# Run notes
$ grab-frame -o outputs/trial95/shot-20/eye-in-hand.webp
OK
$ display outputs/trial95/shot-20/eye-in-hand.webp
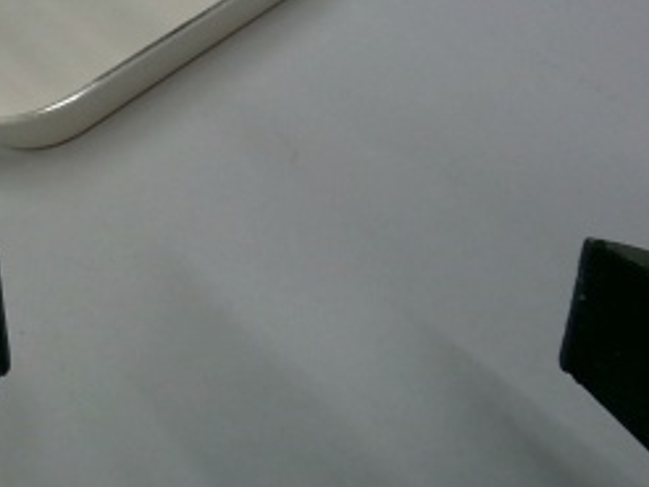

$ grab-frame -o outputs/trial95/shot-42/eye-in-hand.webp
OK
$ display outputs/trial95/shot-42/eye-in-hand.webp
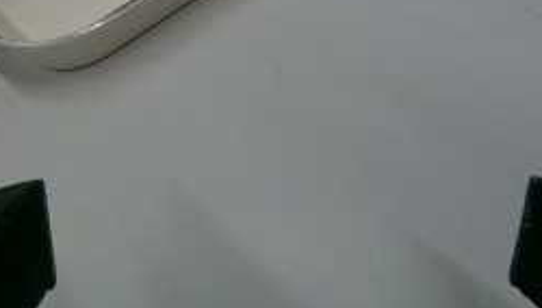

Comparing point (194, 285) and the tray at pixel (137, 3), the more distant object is the tray at pixel (137, 3).
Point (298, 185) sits 13 cm from the camera.
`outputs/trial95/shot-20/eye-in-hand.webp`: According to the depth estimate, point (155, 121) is 17 cm from the camera.
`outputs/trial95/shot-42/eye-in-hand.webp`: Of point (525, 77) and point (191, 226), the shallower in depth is point (191, 226).
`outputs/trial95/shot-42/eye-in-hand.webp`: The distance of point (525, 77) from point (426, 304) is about 8 cm.
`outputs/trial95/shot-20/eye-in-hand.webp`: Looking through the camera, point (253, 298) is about 13 cm away.
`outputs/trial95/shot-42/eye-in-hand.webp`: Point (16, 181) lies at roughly 14 cm from the camera.
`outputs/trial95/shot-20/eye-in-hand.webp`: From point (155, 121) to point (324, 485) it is 11 cm.
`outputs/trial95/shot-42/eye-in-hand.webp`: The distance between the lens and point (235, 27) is 18 cm.
